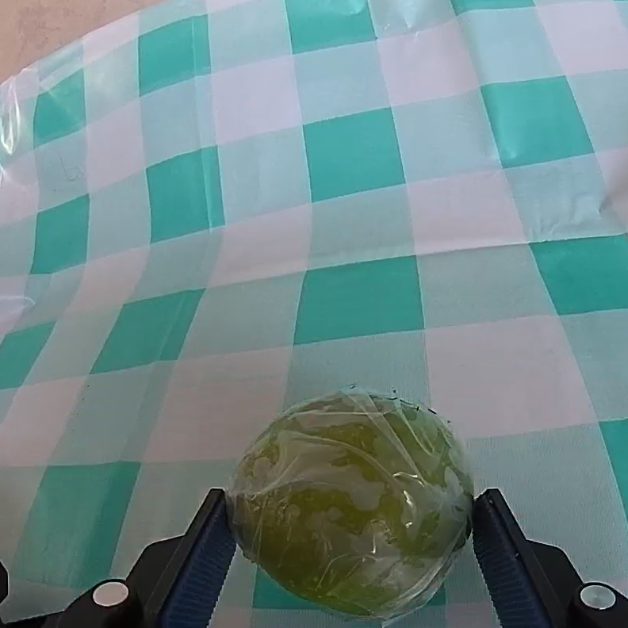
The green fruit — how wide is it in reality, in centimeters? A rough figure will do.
5
